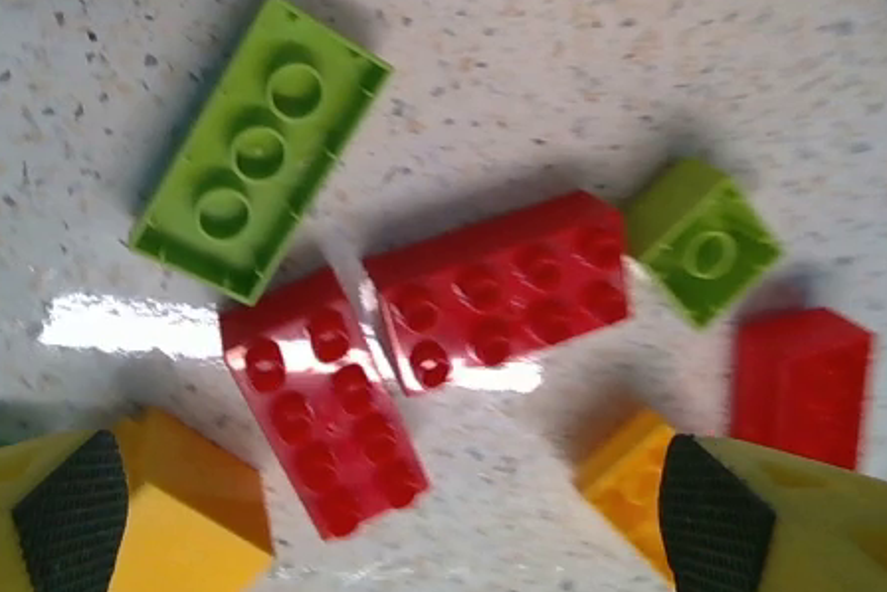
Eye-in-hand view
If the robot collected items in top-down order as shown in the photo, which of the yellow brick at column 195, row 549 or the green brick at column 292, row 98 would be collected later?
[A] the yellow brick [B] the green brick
A
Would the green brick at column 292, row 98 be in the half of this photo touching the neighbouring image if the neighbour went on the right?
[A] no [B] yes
A
